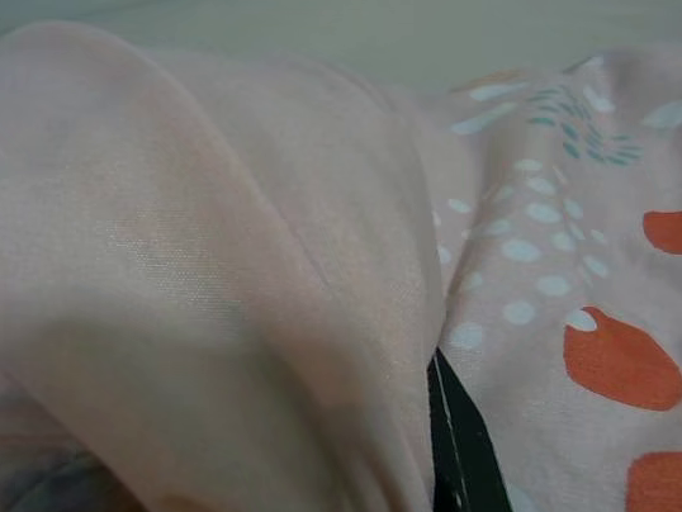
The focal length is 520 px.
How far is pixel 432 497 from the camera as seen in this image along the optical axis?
68mm

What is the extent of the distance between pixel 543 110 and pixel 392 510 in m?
0.126

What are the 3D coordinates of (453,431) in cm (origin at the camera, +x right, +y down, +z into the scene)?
(1.5, 2.4, 7.2)

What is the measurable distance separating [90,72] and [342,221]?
48 mm

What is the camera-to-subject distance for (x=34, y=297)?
6.3cm

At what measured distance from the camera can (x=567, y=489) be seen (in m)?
0.086

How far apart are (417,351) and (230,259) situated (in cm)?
2.9

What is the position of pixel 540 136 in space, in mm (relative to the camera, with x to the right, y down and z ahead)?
(55, -33, 144)

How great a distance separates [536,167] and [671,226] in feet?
0.130

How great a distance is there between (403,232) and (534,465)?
1.80 inches

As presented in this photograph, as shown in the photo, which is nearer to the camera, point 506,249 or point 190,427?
point 190,427

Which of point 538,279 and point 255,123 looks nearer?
point 255,123

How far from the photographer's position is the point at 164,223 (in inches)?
2.69

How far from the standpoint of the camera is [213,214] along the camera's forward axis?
7.0 cm

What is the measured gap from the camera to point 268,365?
0.219ft

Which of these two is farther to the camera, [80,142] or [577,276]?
[577,276]

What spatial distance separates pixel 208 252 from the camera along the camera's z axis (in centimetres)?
6.8

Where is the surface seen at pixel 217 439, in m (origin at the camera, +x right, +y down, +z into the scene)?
(-0.016, 0.023, 0.064)

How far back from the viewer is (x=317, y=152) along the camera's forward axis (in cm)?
8.4

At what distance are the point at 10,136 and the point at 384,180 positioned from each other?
5.9cm

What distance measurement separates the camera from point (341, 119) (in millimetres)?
100
